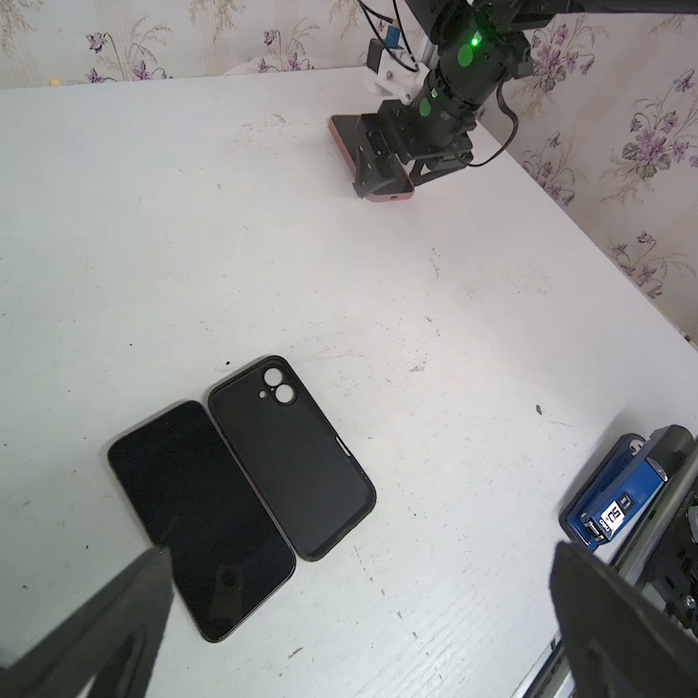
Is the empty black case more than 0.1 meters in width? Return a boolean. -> False
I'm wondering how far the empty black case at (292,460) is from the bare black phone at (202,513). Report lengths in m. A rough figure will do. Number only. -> 0.07
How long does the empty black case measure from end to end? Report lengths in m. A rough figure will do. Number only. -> 0.15
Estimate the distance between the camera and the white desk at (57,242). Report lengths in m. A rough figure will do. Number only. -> 0.35
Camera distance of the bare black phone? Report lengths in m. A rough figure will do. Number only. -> 0.28
